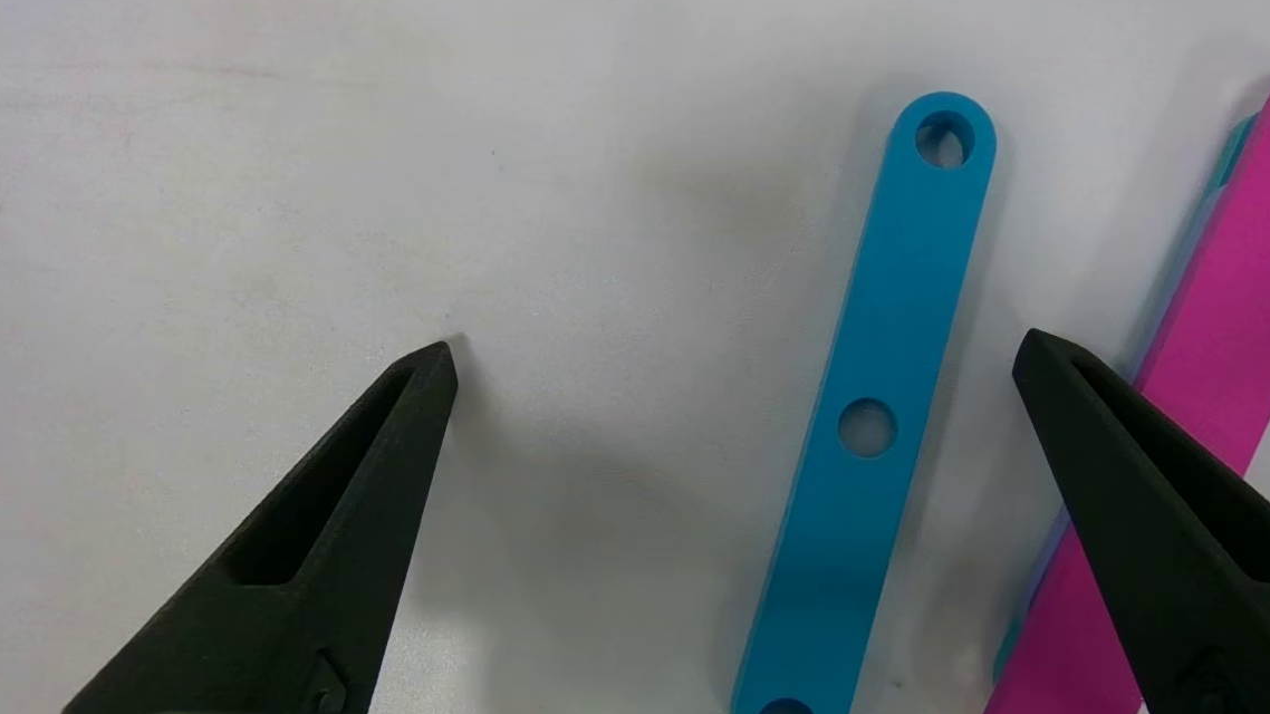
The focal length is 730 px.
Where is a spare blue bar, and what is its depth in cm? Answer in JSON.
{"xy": [875, 432], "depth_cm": 12.4}
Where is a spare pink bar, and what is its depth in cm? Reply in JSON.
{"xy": [1243, 353], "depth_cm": 11.4}
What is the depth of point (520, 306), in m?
0.129
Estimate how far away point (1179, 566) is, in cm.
8.2
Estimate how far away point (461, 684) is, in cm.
12.5
